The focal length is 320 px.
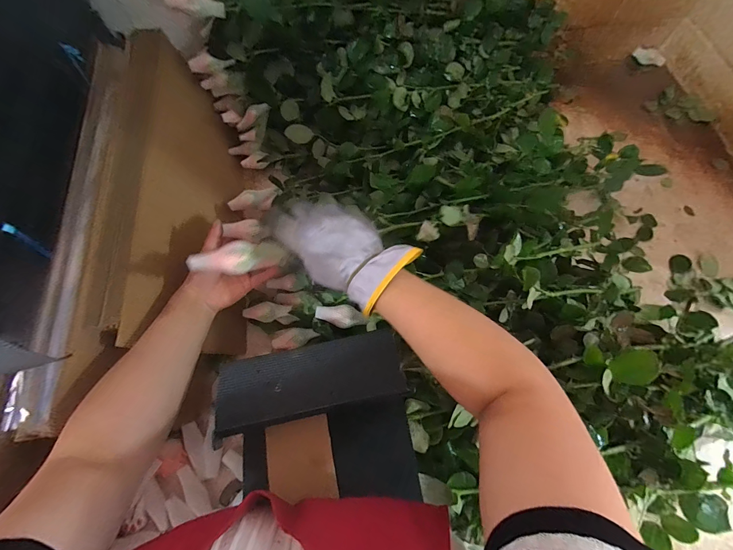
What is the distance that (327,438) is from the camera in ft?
1.309

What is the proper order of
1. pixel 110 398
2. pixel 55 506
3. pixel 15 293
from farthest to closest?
pixel 15 293 → pixel 110 398 → pixel 55 506

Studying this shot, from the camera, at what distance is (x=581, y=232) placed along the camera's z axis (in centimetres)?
55.1

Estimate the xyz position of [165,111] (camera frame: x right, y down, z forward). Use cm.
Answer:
(-35.1, -28.6, 55.9)

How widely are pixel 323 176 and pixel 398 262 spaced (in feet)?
1.245

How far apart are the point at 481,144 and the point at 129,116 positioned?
645mm

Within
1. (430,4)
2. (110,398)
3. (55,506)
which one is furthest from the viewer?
(430,4)

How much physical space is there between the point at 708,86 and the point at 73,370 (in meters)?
1.340

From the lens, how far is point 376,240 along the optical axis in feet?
1.277

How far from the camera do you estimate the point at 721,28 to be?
28.31 inches

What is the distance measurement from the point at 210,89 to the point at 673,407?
937 millimetres

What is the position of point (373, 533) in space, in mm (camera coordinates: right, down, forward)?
(6, 193, 239)

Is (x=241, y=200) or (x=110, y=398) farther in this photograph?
(x=241, y=200)

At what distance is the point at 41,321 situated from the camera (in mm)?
378

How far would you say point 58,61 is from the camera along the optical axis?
1.528 feet

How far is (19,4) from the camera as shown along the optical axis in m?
0.394

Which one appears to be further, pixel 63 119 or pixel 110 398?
pixel 63 119

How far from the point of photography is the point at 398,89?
659 millimetres

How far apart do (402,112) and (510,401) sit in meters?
0.609

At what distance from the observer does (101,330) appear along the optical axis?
15.98 inches

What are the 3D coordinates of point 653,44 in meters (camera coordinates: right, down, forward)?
(0.728, -0.585, 0.811)

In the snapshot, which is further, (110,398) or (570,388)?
(570,388)

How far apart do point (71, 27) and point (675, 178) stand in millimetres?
1157
